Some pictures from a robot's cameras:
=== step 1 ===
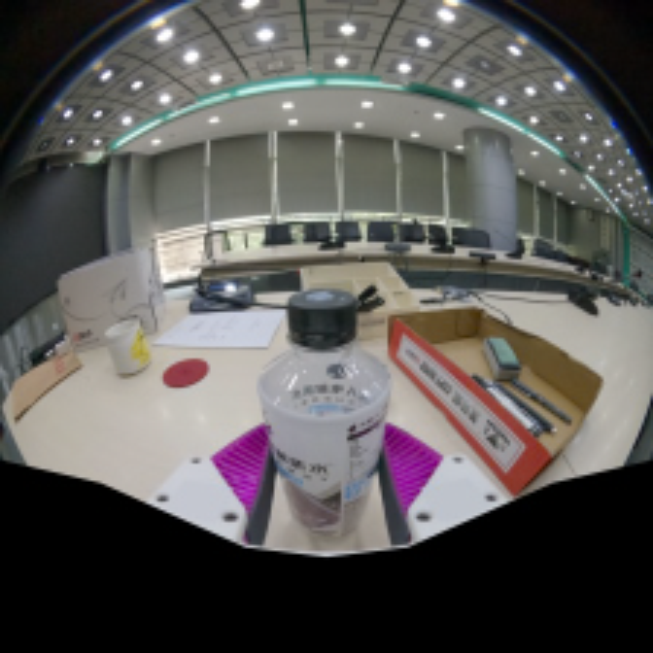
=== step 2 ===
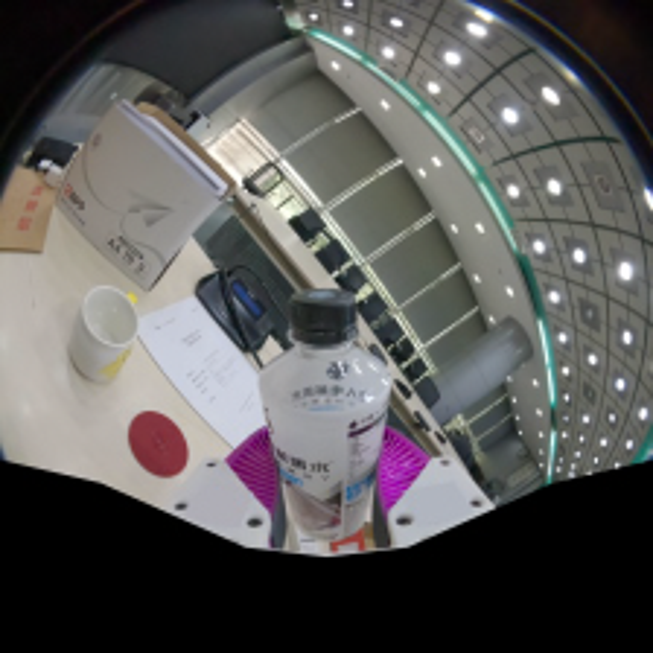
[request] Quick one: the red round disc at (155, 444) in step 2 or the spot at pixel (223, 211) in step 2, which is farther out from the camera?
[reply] spot at pixel (223, 211) in step 2
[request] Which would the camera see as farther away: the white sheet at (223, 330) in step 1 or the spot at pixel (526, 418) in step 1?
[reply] white sheet at (223, 330) in step 1
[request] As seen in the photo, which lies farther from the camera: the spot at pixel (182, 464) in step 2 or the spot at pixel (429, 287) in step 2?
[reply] spot at pixel (429, 287) in step 2
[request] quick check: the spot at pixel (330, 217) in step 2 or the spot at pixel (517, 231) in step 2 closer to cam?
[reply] spot at pixel (517, 231) in step 2
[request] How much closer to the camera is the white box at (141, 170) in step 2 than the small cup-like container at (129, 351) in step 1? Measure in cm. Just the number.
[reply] 13
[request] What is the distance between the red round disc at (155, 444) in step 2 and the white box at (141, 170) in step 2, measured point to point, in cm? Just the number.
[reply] 38
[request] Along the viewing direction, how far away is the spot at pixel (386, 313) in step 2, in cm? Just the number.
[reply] 522
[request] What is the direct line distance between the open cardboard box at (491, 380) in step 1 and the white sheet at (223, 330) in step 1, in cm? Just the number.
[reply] 55
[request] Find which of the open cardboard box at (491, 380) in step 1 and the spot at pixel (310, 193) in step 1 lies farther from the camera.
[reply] spot at pixel (310, 193) in step 1
